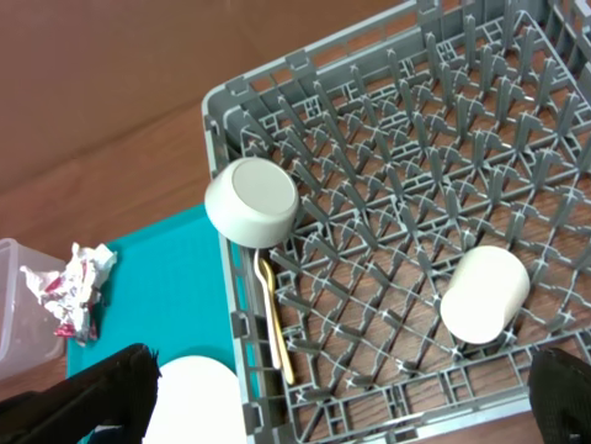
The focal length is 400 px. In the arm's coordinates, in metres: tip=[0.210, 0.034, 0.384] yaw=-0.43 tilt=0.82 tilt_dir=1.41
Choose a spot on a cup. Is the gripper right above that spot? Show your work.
Cup: at (485, 294)
Where the gripper would land: (437, 367)
Error right in the picture: about 0.052 m
Error up in the picture: about 0.060 m
Picture right, in the arm's axes = (cos(yaw), sin(yaw)) = (cos(-0.43), sin(-0.43)) = (0.909, -0.417)
Picture up, in the arm's axes = (-sin(yaw), cos(yaw)) = (0.417, 0.909)
Move = error right * picture right + error up * picture up = 0.052 * (0.909, -0.417) + 0.060 * (0.417, 0.909) = (0.072, 0.033) m
Target = tip + move = (0.210, 0.034) + (0.072, 0.033) = (0.282, 0.067) m
Distance to move = sqrt(0.072^2 + 0.033^2) = 0.079 m
Lined up (within 0.02 m)? 0.079 >= 0.02, so no
